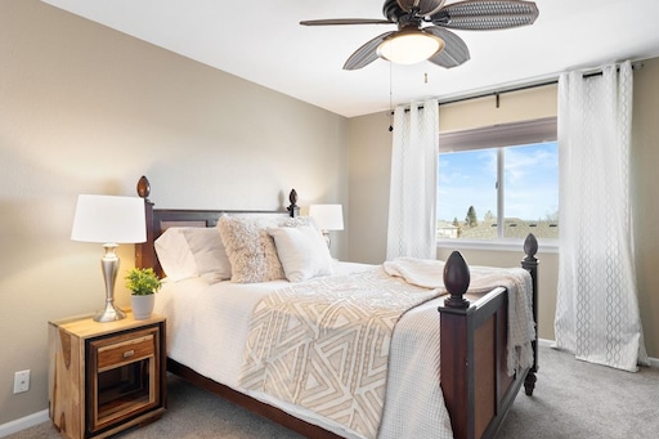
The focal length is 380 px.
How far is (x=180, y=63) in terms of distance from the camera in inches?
119

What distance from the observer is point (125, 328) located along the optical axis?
206 centimetres

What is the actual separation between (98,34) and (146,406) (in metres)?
2.43

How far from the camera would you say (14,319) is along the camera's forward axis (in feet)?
6.85

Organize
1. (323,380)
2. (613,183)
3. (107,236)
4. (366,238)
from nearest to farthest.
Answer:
(323,380) < (107,236) < (613,183) < (366,238)

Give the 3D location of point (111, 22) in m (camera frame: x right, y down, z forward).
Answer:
(-1.49, -1.34, 2.50)

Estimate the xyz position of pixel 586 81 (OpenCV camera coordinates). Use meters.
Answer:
(2.25, -1.21, 3.50)

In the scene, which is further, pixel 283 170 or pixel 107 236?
pixel 283 170

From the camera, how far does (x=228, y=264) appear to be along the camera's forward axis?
2573 millimetres

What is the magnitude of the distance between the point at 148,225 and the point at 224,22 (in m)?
1.51

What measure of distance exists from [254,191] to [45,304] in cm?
194

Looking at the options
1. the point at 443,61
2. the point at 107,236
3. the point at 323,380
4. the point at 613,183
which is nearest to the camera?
the point at 323,380

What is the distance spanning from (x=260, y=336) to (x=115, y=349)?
0.85m

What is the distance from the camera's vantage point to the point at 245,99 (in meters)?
3.57

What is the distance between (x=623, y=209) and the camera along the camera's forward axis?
130 inches

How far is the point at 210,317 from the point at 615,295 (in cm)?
327

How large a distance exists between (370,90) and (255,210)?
1714 mm

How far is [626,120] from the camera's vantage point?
10.9ft

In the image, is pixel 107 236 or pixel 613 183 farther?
pixel 613 183

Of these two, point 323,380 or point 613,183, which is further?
point 613,183

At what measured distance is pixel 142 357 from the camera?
2.14 m

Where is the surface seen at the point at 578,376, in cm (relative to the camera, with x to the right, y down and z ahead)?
(191, 121, 303)

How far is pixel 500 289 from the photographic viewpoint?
1.96 meters
